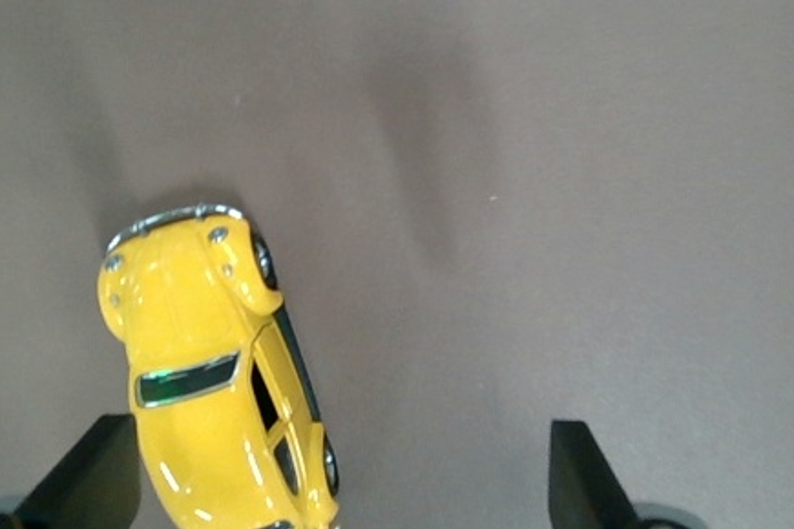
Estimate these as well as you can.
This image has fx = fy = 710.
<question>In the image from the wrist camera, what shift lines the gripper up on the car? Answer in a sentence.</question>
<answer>Move 3.1 centimetres to the left and 0.9 centimetres down to align with the car.</answer>
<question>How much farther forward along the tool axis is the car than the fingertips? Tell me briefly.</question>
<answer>1.7 centimetres from the fingertips.</answer>
